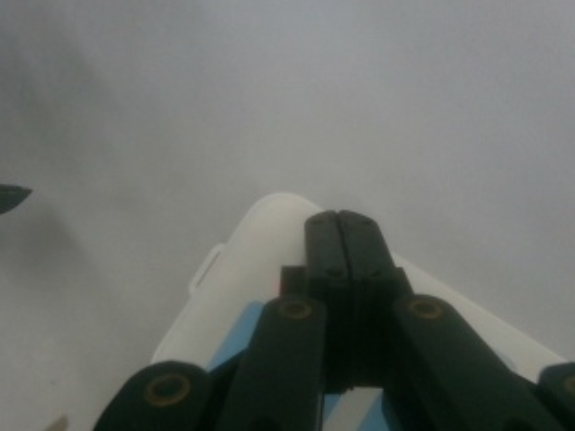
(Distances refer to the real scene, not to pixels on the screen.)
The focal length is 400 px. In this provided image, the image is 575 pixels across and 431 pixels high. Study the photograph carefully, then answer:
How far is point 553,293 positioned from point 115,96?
0.578 feet

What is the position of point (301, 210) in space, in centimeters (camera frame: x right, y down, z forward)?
(0.4, -0.1, 11.6)

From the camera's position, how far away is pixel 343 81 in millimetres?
151

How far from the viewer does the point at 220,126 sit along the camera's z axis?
0.153m

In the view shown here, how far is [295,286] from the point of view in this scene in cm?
8.5

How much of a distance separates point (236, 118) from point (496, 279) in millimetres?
110

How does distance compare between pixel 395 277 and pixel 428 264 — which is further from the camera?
pixel 428 264

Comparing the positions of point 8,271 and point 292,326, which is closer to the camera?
point 292,326

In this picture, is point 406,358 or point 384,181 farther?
point 384,181

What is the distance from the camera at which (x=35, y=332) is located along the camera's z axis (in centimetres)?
14.6

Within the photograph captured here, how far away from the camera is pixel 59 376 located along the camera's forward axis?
14.3 centimetres

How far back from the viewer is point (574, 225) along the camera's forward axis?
13.5cm

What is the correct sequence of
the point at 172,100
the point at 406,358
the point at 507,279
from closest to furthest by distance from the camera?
the point at 406,358
the point at 507,279
the point at 172,100

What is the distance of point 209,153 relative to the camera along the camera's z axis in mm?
152

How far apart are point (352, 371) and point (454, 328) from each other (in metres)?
0.024

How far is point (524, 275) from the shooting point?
0.441 ft

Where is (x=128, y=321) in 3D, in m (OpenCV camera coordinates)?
(-0.057, 0.038, 0.145)

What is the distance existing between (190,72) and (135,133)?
0.105ft

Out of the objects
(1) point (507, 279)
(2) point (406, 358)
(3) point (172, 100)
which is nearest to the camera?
(2) point (406, 358)

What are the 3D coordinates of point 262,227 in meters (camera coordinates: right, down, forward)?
(-0.007, 0.003, 0.116)

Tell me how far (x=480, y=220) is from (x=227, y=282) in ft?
0.295

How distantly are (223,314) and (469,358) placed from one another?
0.072 m

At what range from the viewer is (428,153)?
144 mm
